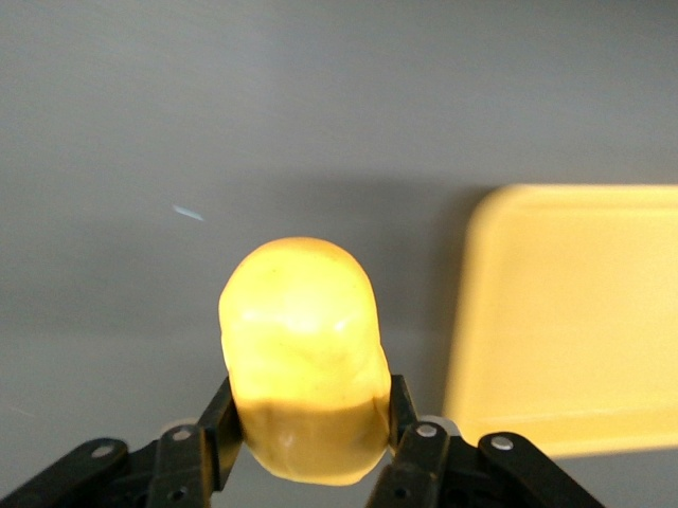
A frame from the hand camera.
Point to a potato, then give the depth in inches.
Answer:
column 302, row 349, 4.9 in
